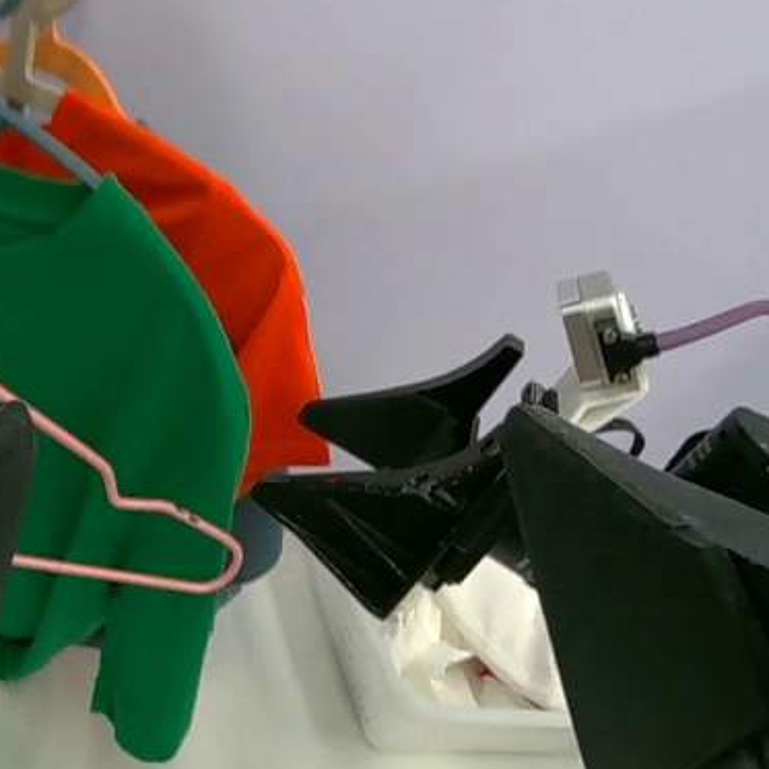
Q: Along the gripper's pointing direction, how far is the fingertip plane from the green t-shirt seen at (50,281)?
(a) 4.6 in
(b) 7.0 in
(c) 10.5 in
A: (b)
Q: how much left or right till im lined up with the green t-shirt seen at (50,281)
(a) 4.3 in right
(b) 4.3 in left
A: (b)
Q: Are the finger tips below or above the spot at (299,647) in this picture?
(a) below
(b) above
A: (b)
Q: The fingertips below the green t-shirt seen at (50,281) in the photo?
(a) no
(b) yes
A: (b)
